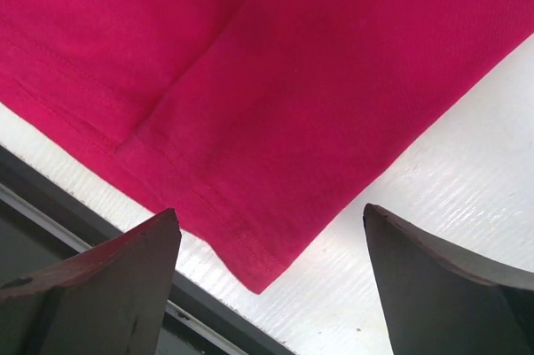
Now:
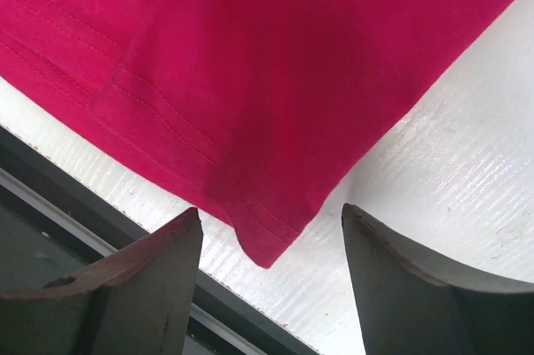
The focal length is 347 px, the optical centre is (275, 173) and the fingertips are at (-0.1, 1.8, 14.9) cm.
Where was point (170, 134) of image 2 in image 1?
[176, 177]
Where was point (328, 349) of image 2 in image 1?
out of view
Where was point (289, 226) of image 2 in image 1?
[276, 259]
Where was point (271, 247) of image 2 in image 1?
[261, 276]
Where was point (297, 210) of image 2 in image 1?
[285, 246]
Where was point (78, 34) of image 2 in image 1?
[115, 103]
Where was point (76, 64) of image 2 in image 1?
[111, 126]
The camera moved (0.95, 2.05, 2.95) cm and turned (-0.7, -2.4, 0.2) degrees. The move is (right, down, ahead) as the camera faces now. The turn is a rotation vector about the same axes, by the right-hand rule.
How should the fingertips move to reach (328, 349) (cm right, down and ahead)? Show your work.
Same point in image 1: out of view, so can't triangulate
Depth by eye ≈ 18.6 cm
Right of the camera = (x − centre x) × depth / focal length = (328 − 275) × 18.6 / 347 = 2.8 cm
Down from the camera = (y − centre y) × depth / focal length = (349 − 173) × 18.6 / 347 = 9.4 cm
From the fingertips = (right, down, depth) − fingertips = (2.8, 9.4, 18.6) − (-0.1, 1.8, 14.9) = (2.9, 7.6, 3.7) cm
Between the fingers? no
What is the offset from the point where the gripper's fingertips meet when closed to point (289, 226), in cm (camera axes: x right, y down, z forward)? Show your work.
Same point in image 1: (276, 259)
Lens distortion: small
Corrected for the turn = (276, 259) rotated by (0.7, 2.4, -0.2) degrees = (291, 255)
Parallax in y = 255 − 226 = 29 px
Pixels from centre = 255 − 173 = 82 px
Depth = (focal length × move down − pixels from centre × move ahead) / parallax = (347 × 2.05 − 82 × 2.95) / 29 = (711.35 − 241.9) / 29 = 469.45 / 29 = 16.2 cm
Right of the camera = (x − centre x) × depth / focal length = (289 − 275) × 16.2 / 347 = 0.7 cm
Down from the camera = (y − centre y) × depth / focal length = (226 − 173) × 16.2 / 347 = 2.5 cm
From the fingertips = (right, down, depth) − fingertips = (0.7, 2.5, 16.2) − (-0.1, 1.8, 14.9) = (0.8, 0.7, 1.3) cm
Between the fingers? maybe
